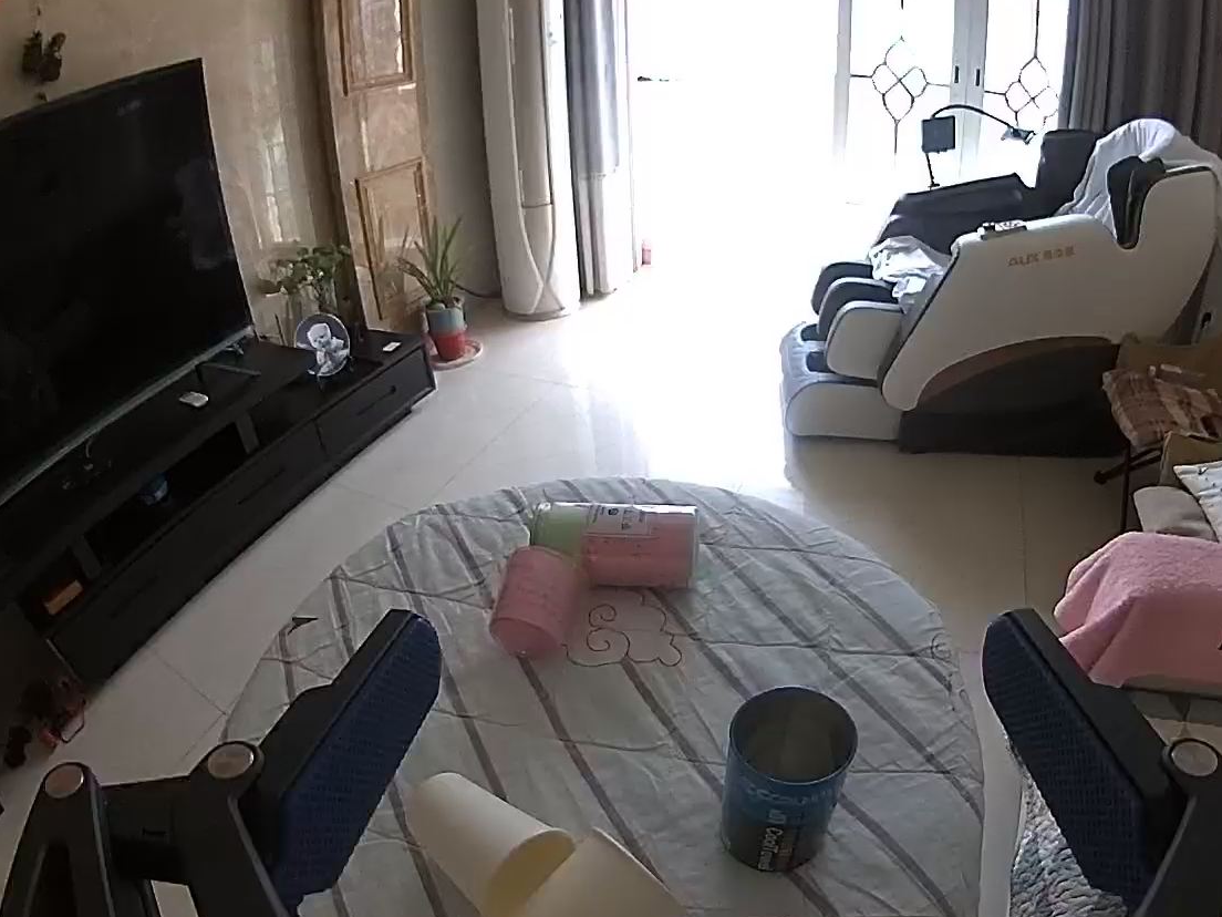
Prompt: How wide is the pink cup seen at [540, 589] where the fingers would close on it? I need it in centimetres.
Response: 5.9 centimeters

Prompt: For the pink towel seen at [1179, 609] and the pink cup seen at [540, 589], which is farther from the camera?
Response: the pink towel

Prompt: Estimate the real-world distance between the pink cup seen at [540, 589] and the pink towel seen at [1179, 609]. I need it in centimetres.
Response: 77.1 centimeters

